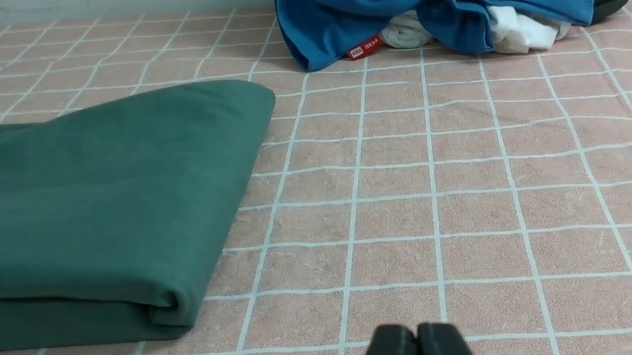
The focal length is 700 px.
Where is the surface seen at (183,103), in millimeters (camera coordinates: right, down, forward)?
(-85, -48, 473)

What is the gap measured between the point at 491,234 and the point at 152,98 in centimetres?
24.0

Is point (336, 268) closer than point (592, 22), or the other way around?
point (336, 268)

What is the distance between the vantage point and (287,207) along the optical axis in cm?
43.3

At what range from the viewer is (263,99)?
19.59 inches

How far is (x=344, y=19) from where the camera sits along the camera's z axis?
604mm

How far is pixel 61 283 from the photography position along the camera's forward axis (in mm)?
331

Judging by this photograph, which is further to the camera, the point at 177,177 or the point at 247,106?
the point at 247,106

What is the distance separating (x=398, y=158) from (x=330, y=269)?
11.7cm

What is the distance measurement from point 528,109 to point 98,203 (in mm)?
294

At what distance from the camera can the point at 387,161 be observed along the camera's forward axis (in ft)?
1.519

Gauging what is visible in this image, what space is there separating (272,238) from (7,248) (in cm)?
13.2

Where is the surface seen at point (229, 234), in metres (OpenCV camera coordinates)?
(-0.049, 0.033, 0.415)

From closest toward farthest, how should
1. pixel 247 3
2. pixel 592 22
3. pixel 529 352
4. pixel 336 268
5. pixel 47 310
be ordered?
pixel 529 352 < pixel 47 310 < pixel 336 268 < pixel 592 22 < pixel 247 3

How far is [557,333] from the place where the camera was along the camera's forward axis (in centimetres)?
31.5

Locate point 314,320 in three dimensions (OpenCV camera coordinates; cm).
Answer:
(-0.1, 7.0, 34.6)

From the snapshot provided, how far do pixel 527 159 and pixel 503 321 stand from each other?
0.148 meters

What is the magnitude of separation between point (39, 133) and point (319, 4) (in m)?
0.250

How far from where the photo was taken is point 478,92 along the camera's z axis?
53.1cm

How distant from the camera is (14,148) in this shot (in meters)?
0.461

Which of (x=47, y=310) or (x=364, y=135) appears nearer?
(x=47, y=310)

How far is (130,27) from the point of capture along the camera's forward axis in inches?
29.65

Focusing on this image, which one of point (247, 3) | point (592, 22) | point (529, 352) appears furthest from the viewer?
point (247, 3)
